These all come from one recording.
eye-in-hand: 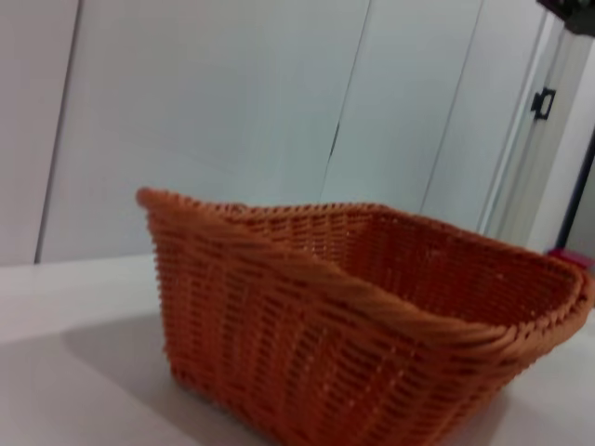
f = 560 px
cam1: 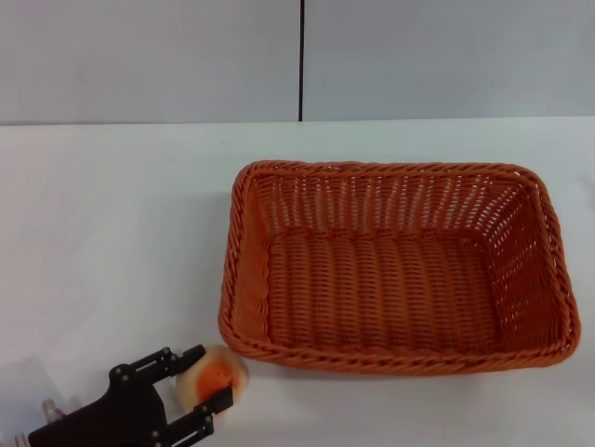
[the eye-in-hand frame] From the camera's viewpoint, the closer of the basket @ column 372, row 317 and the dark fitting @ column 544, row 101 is the basket.
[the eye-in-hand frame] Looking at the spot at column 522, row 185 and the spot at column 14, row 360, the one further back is the spot at column 522, row 185.
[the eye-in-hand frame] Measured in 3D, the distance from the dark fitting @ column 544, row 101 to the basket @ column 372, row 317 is 255 centimetres.
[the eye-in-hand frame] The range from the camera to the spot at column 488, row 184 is 150 centimetres.
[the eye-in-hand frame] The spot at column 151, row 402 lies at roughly 28 centimetres from the camera.
